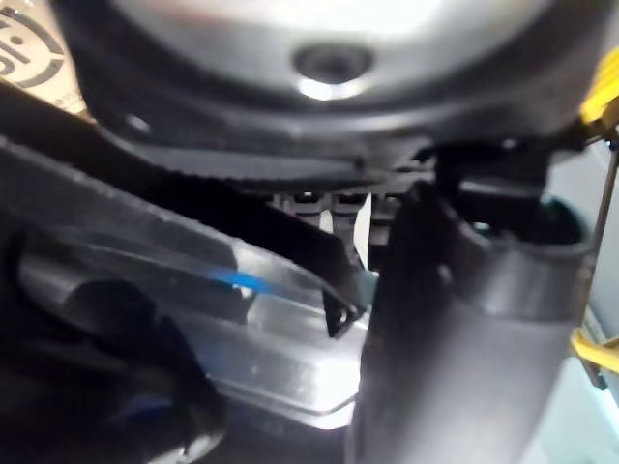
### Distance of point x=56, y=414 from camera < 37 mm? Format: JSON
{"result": false}

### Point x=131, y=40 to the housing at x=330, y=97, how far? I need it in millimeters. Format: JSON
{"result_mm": 29}

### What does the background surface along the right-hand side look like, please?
A plain, pale blue surface

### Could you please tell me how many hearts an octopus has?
Three hearts

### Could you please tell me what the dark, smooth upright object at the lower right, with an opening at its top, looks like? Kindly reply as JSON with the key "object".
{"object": "black tube-like part with an open top"}

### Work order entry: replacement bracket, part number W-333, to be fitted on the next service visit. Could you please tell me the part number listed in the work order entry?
The part number listed is W-333.

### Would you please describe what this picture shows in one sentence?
It is a blurry close-up of dark and shiny machine-like parts, with some yellow pieces and a pale blue surface along the right side.

